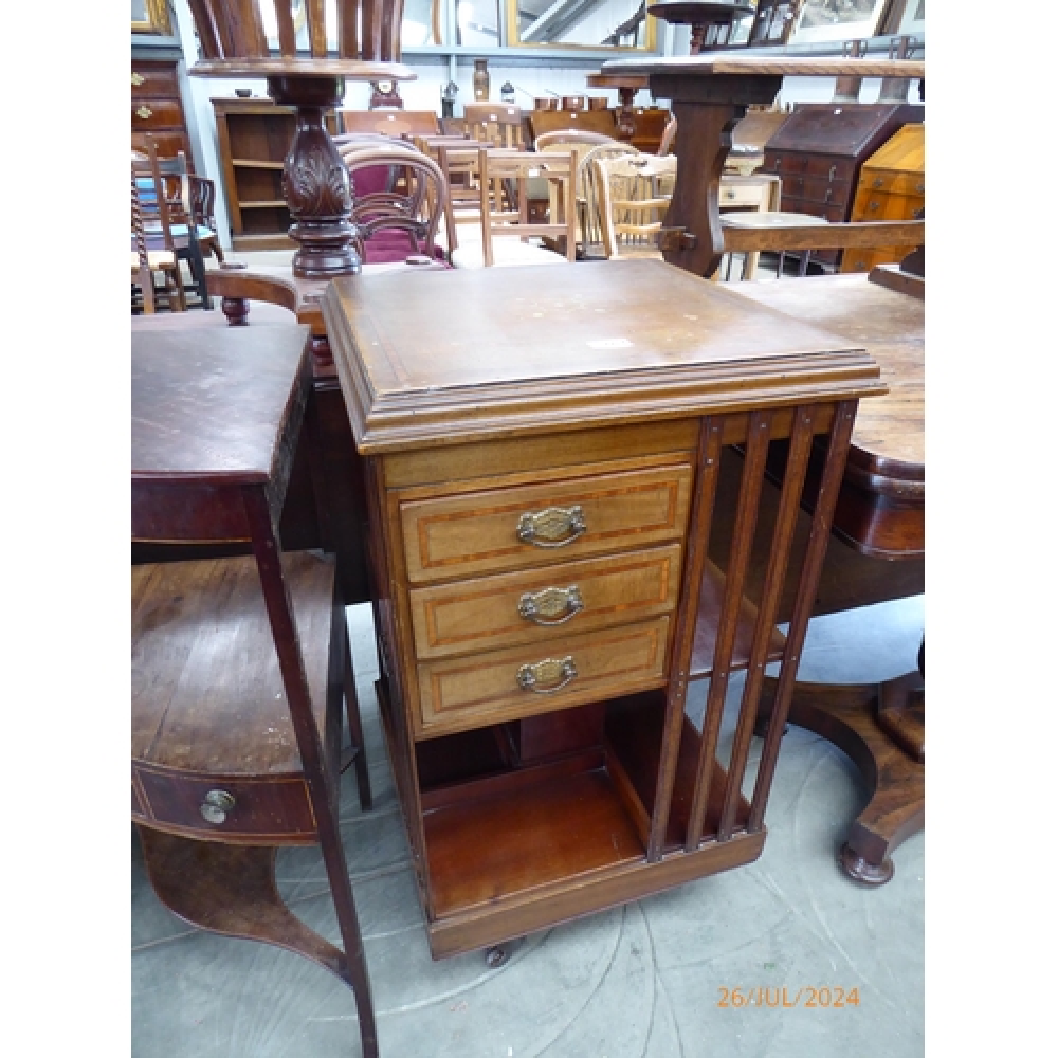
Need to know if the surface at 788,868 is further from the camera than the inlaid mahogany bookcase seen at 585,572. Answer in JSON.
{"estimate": true}
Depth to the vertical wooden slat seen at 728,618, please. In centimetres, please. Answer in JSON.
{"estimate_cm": 128.5}
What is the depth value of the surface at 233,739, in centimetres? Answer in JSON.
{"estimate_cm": 121.0}
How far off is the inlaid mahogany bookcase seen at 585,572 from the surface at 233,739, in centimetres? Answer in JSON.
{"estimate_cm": 49.0}
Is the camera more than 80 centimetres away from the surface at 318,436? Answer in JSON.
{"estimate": true}
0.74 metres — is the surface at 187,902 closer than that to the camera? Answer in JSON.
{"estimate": false}
